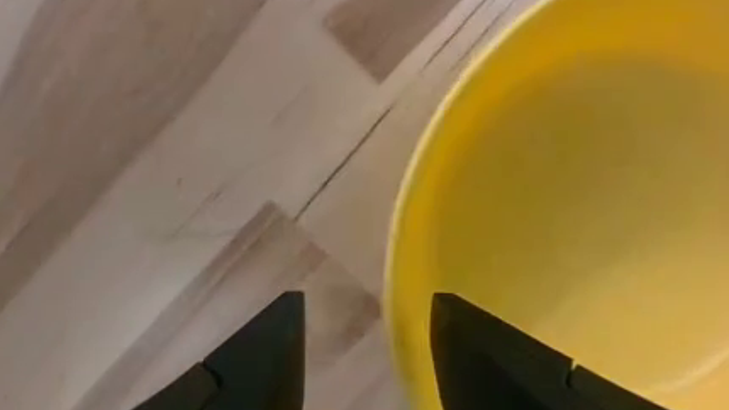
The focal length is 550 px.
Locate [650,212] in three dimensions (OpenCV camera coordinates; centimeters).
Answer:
(7.4, 0.2, 15.0)

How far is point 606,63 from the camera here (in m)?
0.139

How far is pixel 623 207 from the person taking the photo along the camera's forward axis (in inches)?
5.86

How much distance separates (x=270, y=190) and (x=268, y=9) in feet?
0.155

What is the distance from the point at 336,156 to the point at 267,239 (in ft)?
0.099

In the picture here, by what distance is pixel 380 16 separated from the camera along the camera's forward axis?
0.145m

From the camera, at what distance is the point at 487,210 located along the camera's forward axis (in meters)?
0.145

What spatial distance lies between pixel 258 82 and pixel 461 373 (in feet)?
0.310

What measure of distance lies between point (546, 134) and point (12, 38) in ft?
0.463

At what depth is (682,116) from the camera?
0.145 metres

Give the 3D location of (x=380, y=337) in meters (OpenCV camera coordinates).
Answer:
(0.004, 0.039, 0.158)

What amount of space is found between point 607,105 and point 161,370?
141 mm

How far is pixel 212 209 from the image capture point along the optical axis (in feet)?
0.489

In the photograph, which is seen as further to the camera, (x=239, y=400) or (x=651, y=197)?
(x=651, y=197)

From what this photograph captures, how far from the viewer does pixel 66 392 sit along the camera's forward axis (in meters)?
0.154

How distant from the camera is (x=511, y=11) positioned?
0.482 ft

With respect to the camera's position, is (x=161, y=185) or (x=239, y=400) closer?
(x=239, y=400)

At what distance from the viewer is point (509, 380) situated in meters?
0.069

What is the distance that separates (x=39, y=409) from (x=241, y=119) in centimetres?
10.6

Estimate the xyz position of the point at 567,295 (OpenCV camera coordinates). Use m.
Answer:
(0.054, 0.025, 0.152)
